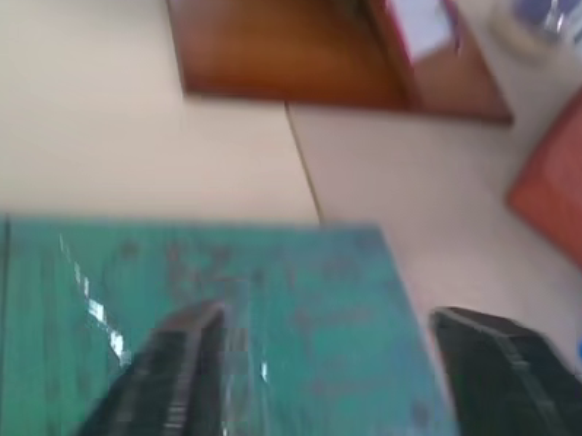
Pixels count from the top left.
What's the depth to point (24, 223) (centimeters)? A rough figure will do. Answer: 28 centimetres
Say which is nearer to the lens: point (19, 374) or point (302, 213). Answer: point (19, 374)
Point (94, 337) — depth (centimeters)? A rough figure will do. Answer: 26 centimetres
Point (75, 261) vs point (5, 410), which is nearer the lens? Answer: point (5, 410)
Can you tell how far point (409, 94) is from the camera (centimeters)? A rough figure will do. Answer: 48 centimetres
